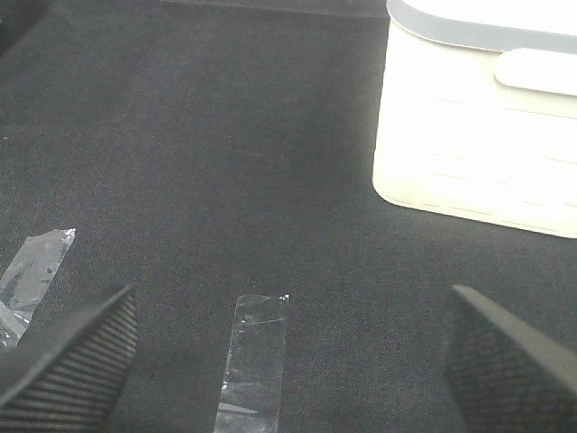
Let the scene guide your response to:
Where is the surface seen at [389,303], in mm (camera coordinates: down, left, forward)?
(87, -86, 384)

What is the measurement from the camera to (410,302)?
385mm

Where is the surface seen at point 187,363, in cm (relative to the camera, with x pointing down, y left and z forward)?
(12.5, 7.8, 35.1)

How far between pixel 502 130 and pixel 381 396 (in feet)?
0.712

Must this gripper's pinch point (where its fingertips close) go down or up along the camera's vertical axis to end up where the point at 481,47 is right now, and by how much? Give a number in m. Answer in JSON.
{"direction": "up", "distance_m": 0.129}

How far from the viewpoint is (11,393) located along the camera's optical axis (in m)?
0.069

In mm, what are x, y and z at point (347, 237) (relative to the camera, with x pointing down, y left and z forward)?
(35, -56, 428)

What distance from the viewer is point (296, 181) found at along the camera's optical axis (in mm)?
474

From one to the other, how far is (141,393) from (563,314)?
34.2 cm

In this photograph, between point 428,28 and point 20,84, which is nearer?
point 428,28

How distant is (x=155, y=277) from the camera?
0.400 meters

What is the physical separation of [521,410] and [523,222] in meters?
0.375

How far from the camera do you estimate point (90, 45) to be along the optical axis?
0.637 m

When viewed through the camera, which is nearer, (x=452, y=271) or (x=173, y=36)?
(x=452, y=271)

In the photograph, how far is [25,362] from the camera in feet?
0.260

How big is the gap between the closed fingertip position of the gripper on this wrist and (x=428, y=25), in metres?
0.244

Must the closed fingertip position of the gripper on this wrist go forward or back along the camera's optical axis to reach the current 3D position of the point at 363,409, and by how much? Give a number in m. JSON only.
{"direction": "forward", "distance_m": 0.209}

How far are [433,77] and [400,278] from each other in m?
0.175

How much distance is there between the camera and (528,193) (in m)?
0.386

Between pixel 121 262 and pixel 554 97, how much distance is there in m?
0.368

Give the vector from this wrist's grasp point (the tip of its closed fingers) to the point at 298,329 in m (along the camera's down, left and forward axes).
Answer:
(0.074, -0.008, 0.248)

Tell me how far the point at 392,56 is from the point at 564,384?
11.66 inches

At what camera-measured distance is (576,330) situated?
1.207 feet

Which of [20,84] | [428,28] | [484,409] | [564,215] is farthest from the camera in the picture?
[20,84]

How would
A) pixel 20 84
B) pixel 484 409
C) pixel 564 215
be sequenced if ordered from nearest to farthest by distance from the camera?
pixel 484 409 < pixel 564 215 < pixel 20 84

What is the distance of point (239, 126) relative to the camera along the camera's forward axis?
0.529m
